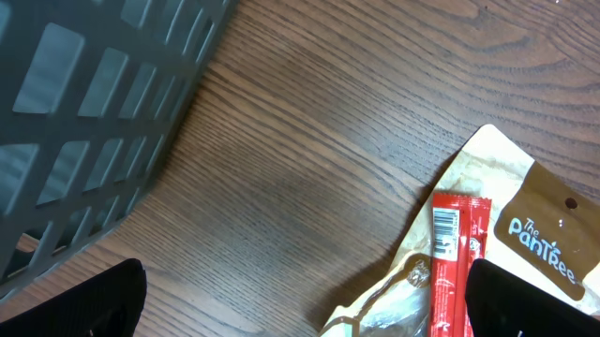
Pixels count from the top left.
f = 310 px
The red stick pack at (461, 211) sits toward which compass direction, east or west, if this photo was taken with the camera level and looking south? West
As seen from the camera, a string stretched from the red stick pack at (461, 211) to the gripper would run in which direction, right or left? Left
